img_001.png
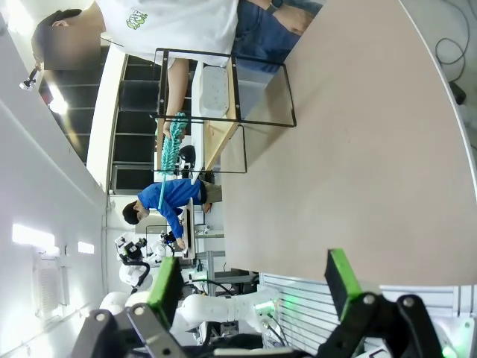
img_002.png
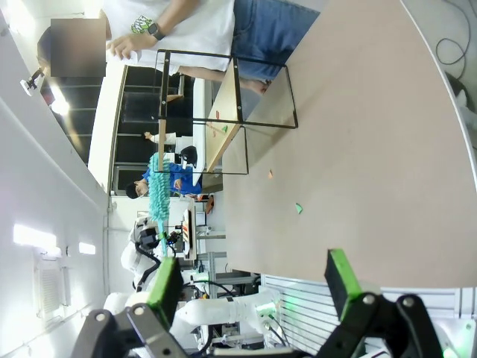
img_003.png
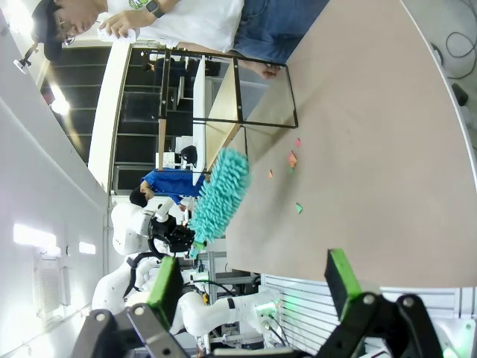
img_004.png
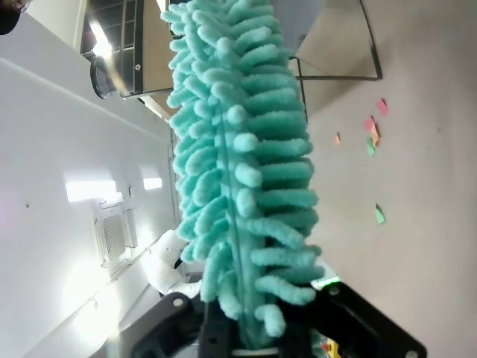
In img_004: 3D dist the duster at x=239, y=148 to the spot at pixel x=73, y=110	2.74 metres
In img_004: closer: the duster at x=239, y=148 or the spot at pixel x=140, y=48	the duster at x=239, y=148
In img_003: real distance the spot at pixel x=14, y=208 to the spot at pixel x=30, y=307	0.98 metres
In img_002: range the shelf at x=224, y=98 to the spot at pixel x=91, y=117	5.04 metres
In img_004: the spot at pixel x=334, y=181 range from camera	0.57 metres
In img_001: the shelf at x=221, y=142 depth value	0.75 metres
